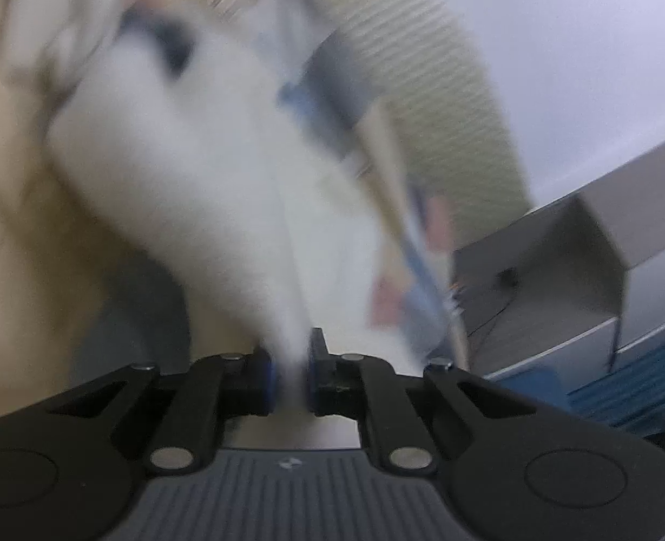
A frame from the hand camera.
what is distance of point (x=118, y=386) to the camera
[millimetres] Approximately 83 millimetres.
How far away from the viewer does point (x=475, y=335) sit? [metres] Approximately 2.145 metres.
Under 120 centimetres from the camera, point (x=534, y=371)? No.
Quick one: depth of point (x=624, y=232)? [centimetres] Approximately 151.3 centimetres.
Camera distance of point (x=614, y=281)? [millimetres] Approximately 1674 millimetres.
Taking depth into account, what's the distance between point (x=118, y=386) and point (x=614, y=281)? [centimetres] Approximately 217.7 centimetres.
